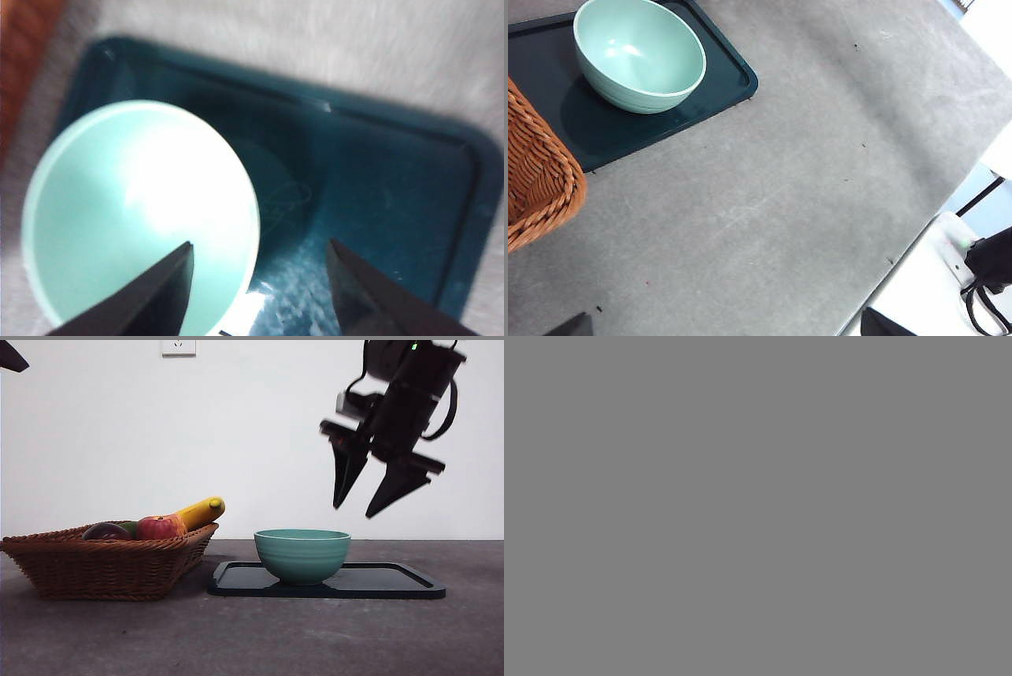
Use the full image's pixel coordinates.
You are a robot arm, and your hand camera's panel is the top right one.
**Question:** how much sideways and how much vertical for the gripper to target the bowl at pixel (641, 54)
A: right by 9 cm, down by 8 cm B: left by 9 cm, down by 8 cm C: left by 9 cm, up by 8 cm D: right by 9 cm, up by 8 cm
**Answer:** C

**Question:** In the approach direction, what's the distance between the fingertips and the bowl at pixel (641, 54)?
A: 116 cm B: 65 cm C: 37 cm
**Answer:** C

